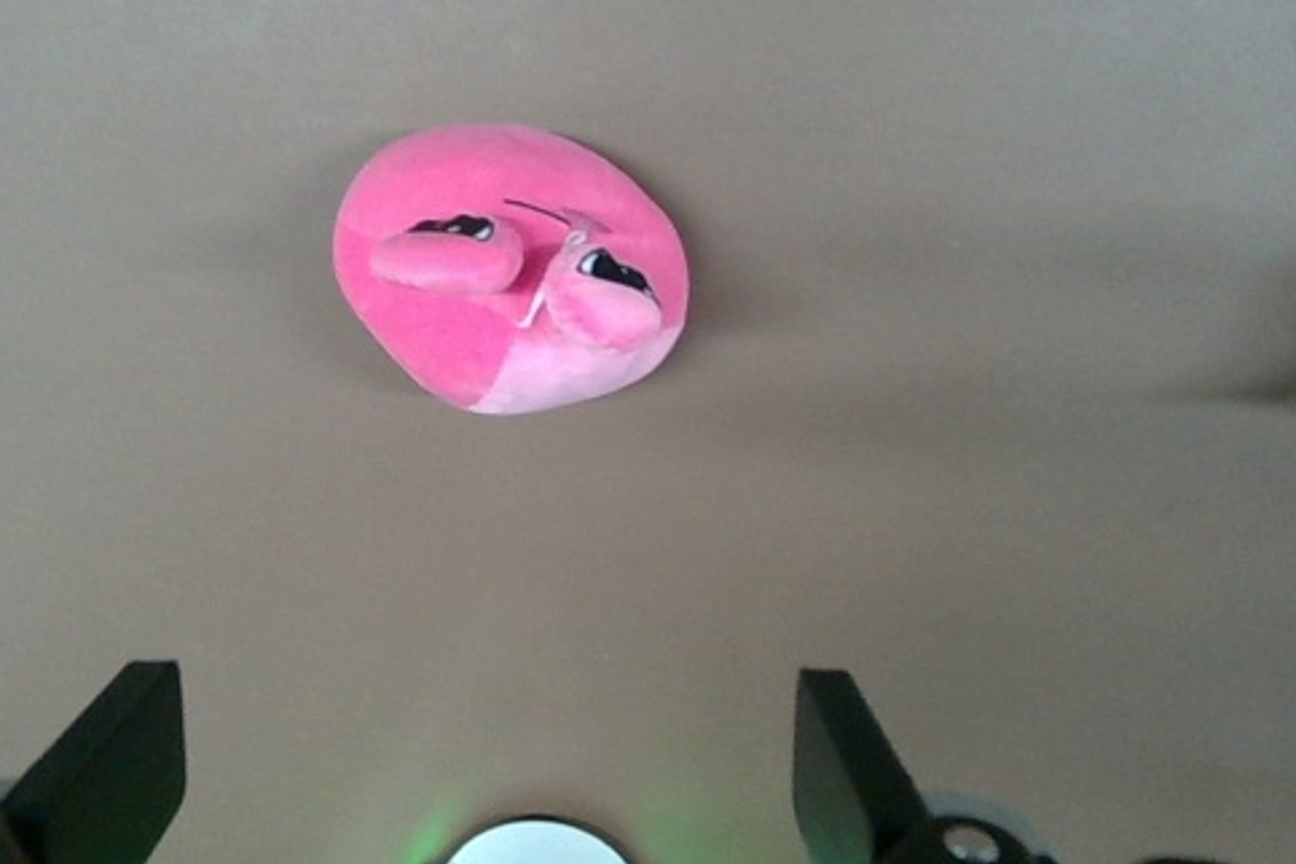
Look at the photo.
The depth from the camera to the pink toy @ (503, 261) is 43.6 centimeters.
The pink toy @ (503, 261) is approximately 18.4 centimeters in width.
